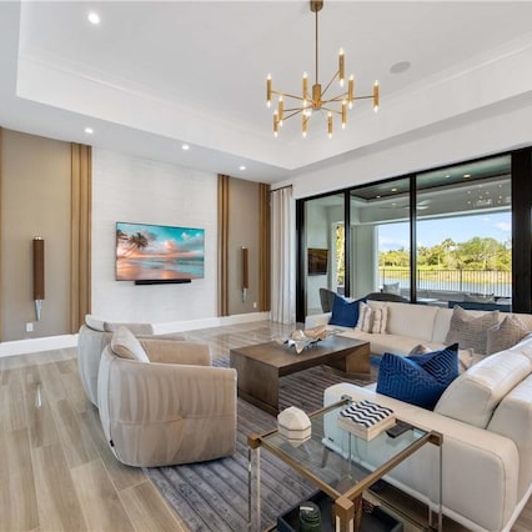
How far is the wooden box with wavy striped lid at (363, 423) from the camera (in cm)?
145.6
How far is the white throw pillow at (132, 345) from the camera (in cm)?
202.1
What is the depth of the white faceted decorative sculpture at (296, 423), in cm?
145.2
